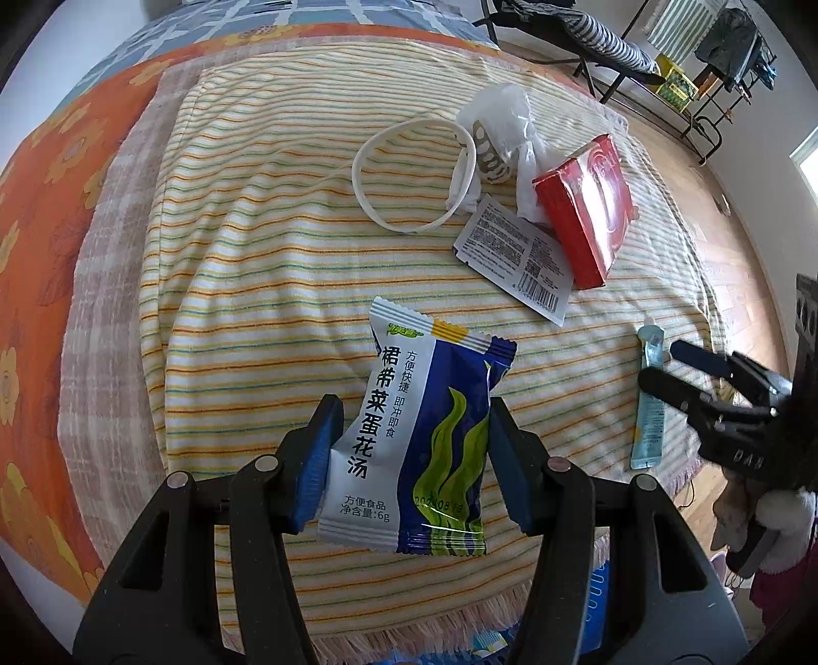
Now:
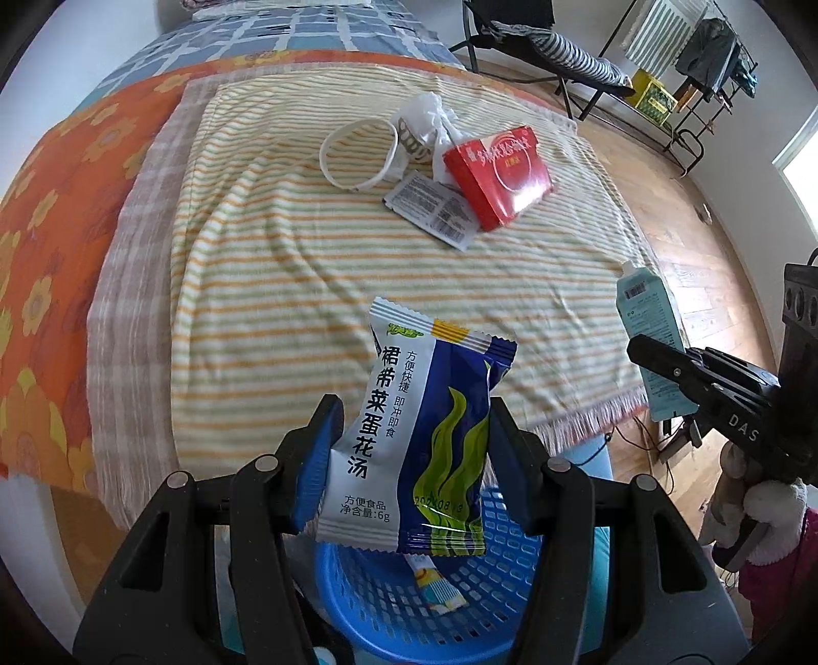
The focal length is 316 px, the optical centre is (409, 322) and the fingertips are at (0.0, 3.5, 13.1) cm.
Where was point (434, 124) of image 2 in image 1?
[526, 134]
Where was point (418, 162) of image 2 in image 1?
[491, 182]
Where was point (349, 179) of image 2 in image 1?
[395, 210]
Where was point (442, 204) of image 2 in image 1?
[528, 251]
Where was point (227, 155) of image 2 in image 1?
[211, 172]
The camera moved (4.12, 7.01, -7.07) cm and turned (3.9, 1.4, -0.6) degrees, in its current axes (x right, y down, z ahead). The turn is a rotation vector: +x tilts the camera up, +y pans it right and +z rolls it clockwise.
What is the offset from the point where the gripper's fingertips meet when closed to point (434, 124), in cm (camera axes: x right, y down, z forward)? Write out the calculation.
In image 1: (526, 134)
Lens distortion: too large to triangulate
Depth ≈ 22.3 cm
Right of the camera ≈ 2.0 cm
Down from the camera ≈ -16.4 cm
Offset = (right, down, depth) - fingertips = (2.0, -16.4, 22.3) - (0.0, 3.5, 13.1) = (2.0, -19.9, 9.2) cm
If I closed now, would that point be between the fingertips? no
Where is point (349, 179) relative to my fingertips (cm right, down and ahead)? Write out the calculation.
In image 1: (395, 210)
Lens distortion: too large to triangulate
Depth ≈ 24.5 cm
Right of the camera ≈ -5.1 cm
Down from the camera ≈ -12.2 cm
Offset = (right, down, depth) - fingertips = (-5.1, -12.2, 24.5) - (0.0, 3.5, 13.1) = (-5.1, -15.7, 11.4) cm
If I closed now, would that point be between the fingertips? no
